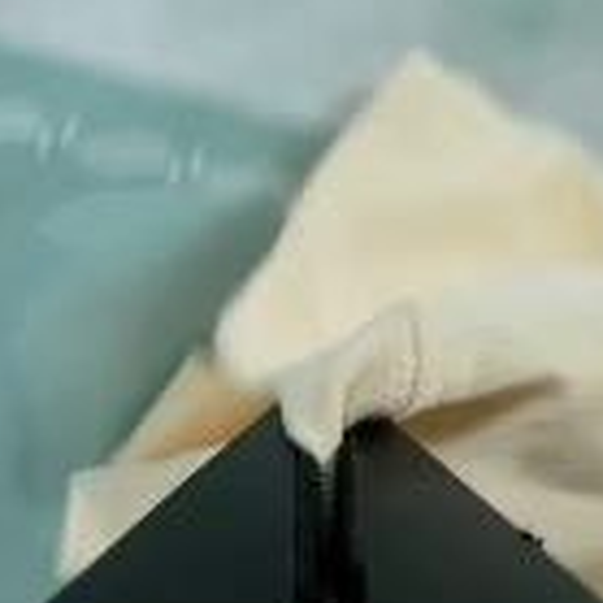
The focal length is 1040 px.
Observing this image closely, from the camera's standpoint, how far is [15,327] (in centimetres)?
27.1

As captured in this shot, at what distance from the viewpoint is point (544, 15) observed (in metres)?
0.318

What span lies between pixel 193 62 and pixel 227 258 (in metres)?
0.054

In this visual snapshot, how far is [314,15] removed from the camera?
0.292 meters

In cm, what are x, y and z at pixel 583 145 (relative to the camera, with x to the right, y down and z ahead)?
(9.0, -5.0, 32.8)

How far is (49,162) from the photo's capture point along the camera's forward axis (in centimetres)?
27.1

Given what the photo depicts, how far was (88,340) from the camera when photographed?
10.97 inches

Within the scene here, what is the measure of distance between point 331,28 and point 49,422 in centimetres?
13.4

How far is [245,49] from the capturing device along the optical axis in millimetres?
286

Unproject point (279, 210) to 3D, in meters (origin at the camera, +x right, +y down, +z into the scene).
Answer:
(-0.006, -0.026, 0.295)

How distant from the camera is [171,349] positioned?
28.7cm

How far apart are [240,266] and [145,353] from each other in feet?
0.117

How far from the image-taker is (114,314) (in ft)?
0.921

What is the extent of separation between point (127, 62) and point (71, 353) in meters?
0.078

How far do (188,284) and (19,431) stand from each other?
0.059 meters

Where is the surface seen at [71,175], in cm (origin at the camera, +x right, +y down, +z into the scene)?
(-6.0, -3.3, 27.3)

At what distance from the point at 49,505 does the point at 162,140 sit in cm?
10.1

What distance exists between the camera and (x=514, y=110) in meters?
0.318
